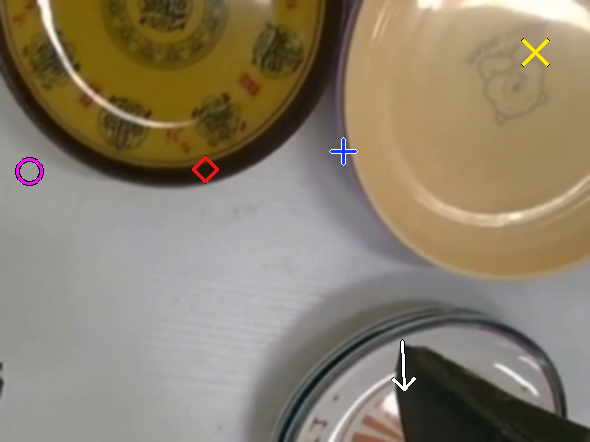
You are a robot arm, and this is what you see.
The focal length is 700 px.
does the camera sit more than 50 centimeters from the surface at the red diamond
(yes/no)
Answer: No.
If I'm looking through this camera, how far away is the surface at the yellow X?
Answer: The surface at the yellow X sits about 37 centimeters away.
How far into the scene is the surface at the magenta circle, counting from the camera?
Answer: Around 31 centimeters.
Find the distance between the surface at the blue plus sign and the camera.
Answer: Roughly 33 centimeters.
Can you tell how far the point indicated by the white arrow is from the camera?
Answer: It's 14 centimeters away.
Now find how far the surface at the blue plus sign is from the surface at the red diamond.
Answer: Roughly 7 centimeters in a straight line.
